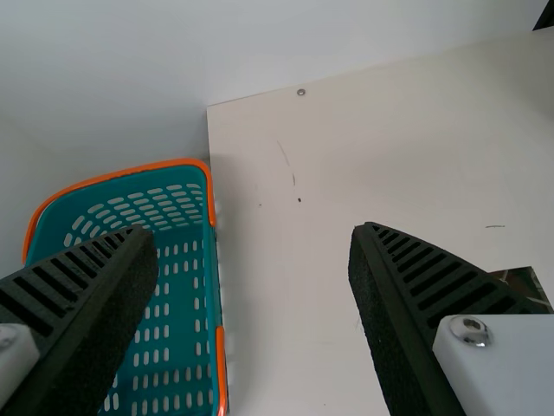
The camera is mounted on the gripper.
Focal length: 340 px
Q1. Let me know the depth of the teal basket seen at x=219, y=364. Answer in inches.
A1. The camera sees the teal basket seen at x=219, y=364 at a depth of 13.9 in.

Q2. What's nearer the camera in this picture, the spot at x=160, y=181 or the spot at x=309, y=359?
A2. In this photo, of the spot at x=160, y=181 and the spot at x=309, y=359, the one closer to the camera is the spot at x=309, y=359.

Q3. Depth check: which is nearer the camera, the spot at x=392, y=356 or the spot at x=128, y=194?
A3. In the depth comparison of the spot at x=392, y=356 and the spot at x=128, y=194, the closer one is the spot at x=392, y=356.

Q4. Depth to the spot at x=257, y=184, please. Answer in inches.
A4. The camera is separated from the spot at x=257, y=184 by 19.9 in.

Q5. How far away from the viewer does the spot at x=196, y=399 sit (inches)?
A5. In camera coordinates, the spot at x=196, y=399 has a depth of 19.4 in.

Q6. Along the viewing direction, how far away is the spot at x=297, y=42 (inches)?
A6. The picture puts the spot at x=297, y=42 at a depth of 19.9 in.

